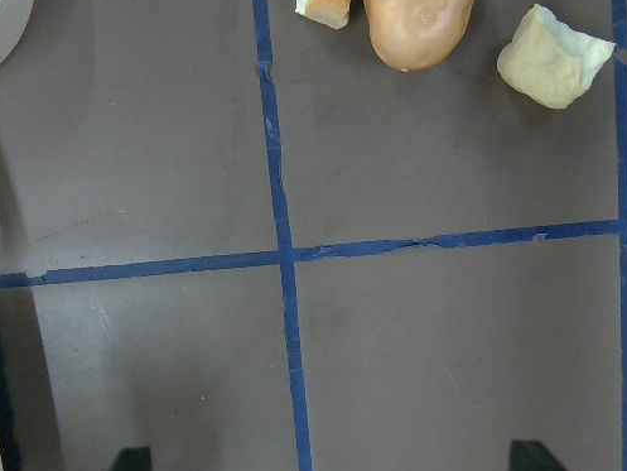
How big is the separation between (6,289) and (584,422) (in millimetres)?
433

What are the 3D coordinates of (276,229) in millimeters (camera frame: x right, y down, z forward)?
(-26, -4, 417)

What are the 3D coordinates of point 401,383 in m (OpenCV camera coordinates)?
(0.064, 0.108, 0.430)

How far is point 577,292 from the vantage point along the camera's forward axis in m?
0.424

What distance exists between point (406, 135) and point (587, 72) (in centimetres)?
11.5

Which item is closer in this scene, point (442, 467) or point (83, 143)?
point (83, 143)

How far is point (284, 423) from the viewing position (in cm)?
43.3

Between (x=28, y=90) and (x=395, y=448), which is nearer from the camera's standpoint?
(x=28, y=90)

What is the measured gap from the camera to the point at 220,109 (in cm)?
40.7

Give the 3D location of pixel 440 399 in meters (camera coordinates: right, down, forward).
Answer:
(0.093, 0.120, 0.432)

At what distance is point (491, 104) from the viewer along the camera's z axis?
1.344 ft

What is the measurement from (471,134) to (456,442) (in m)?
0.223

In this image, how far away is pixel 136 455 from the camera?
137 millimetres

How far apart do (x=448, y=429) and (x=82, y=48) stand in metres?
0.378

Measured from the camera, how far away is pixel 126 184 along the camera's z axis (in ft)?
1.351

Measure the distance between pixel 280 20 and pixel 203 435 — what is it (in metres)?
0.303

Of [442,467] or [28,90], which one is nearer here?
[28,90]

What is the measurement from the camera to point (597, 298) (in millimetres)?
425

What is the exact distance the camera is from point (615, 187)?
1.366 ft

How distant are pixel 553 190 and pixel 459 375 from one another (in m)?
0.146

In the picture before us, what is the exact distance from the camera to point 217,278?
420 mm
